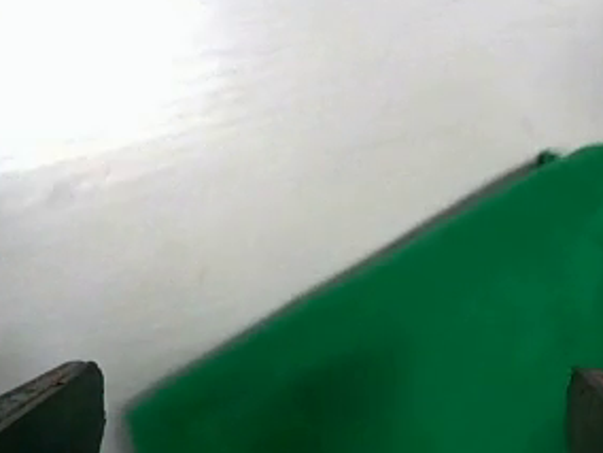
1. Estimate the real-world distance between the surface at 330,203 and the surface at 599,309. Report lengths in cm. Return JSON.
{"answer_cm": 8.5}
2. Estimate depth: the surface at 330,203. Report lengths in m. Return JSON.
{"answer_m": 0.237}
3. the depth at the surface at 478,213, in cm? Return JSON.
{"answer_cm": 23.6}
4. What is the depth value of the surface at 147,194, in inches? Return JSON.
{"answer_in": 8.4}
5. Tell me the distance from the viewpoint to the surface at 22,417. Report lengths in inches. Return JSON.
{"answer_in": 4.6}
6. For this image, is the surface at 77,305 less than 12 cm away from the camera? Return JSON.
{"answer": false}
